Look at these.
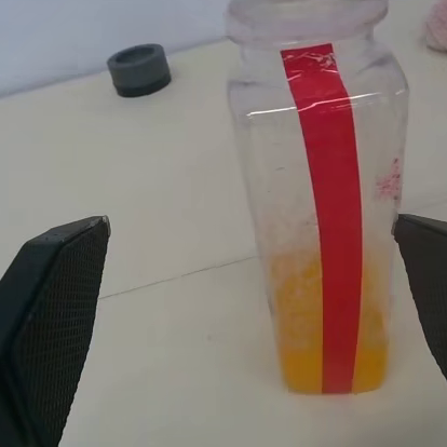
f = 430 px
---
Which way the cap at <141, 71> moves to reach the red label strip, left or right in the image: right.
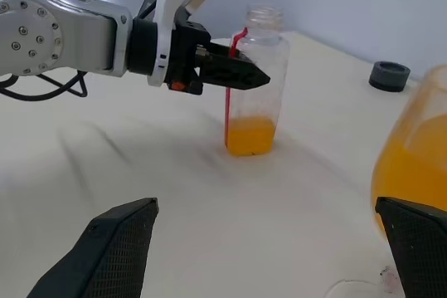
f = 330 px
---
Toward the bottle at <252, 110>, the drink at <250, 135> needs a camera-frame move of 0.1 centimeters to the right, 2.5 centimeters up and 1.6 centimeters back.
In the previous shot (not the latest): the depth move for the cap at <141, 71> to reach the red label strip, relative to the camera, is closer
